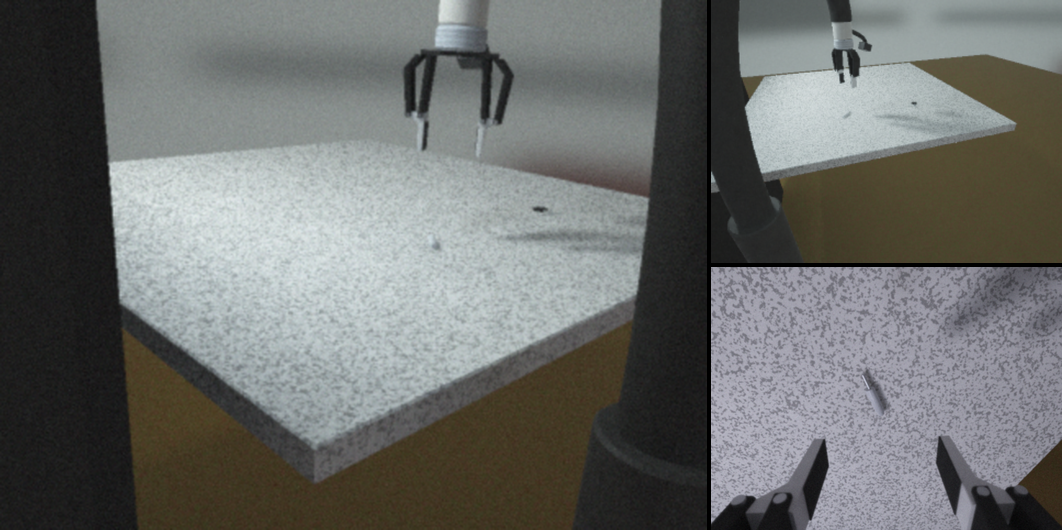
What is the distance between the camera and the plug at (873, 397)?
225 millimetres
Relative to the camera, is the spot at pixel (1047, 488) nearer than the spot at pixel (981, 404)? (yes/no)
no
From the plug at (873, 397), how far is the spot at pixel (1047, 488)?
1982 millimetres
